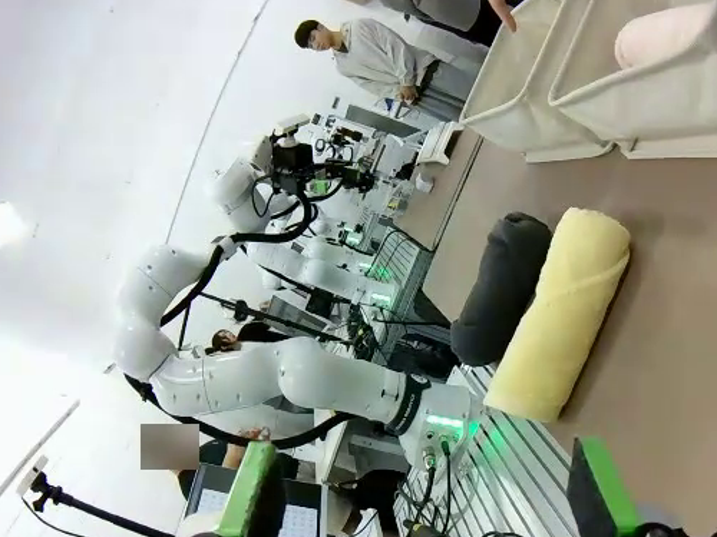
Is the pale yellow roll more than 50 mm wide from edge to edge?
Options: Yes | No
Yes
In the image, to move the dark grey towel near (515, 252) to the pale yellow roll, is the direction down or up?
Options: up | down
down
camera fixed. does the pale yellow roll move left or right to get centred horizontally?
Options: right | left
left
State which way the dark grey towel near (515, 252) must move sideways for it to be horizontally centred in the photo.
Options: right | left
left
